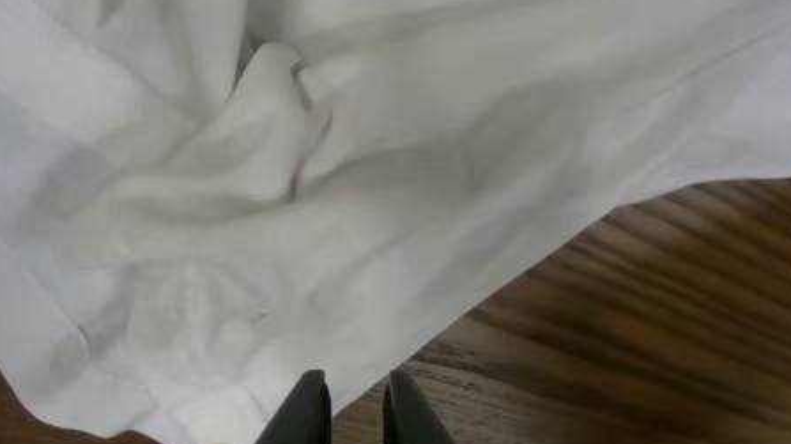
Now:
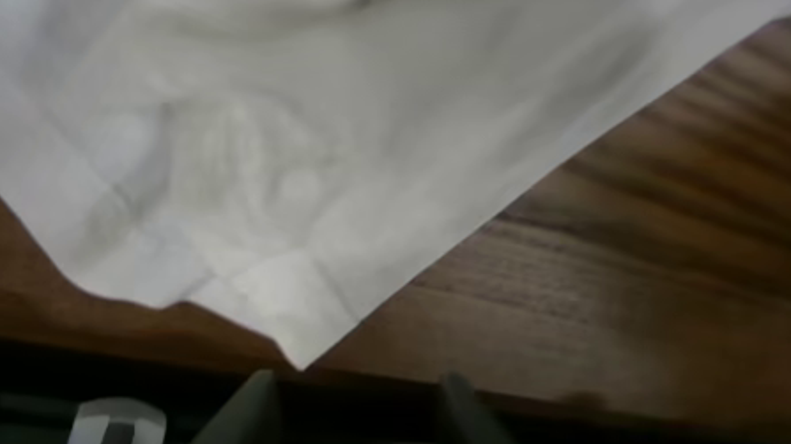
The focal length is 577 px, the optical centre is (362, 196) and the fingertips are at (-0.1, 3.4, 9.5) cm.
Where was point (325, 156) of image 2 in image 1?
[258, 310]
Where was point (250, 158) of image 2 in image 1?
[196, 309]
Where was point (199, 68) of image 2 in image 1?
[158, 240]
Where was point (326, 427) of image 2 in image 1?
out of view
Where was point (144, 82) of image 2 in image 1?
[112, 247]
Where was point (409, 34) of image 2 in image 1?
[330, 215]
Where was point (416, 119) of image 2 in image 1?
[335, 282]
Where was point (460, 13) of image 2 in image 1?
[371, 200]
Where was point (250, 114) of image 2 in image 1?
[199, 273]
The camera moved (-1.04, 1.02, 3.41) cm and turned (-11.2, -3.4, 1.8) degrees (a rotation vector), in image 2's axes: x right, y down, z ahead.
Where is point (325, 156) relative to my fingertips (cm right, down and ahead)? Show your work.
Same point in image 1: (258, 310)
Lens distortion: small
Without the rotation = (258, 310) rotated by (11.2, 3.4, -1.8) degrees = (297, 198)
Disparity in y = 198 - 156 = 42 px
Pixels from centre = 198 - 196 = 2 px
Depth = (focal length × move down - pixels from centre × move ahead) / disparity = (577 × 1.02 - 2 × 3.41) / 42 = (588.54 - 6.82) / 42 = 581.72 / 42 = 13.9 cm
Right of the camera = (x - centre x) × depth / focal length = (325 - 362) × 13.9 / 577 = -0.9 cm
Down from the camera = (y - centre y) × depth / focal length = (156 - 196) × 13.9 / 577 = -1.0 cm
Offset = (right, down, depth) - fingertips = (-0.9, -1.0, 13.9) - (-0.1, 3.4, 9.5) = (-0.8, -4.4, 4.4) cm
Between the fingers? no
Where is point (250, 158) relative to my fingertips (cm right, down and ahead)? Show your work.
Same point in image 1: (196, 309)
Lens distortion: small
Without the rotation = (196, 309) rotated by (11.2, 3.4, -1.8) degrees = (237, 198)
Disparity in y = 198 - 158 = 40 px
Pixels from centre = 198 - 196 = 2 px
Depth = (focal length × move down - pixels from centre × move ahead) / disparity = (577 × 1.02 - 2 × 3.41) / 40 = (588.54 - 6.82) / 40 = 581.72 / 40 = 14.5 cm
Right of the camera = (x - centre x) × depth / focal length = (250 - 362) × 14.5 / 577 = -2.8 cm
Down from the camera = (y - centre y) × depth / focal length = (158 - 196) × 14.5 / 577 = -1.0 cm
Offset = (right, down, depth) - fingertips = (-2.8, -1.0, 14.5) - (-0.1, 3.4, 9.5) = (-2.7, -4.4, 5.0) cm
Between the fingers? no
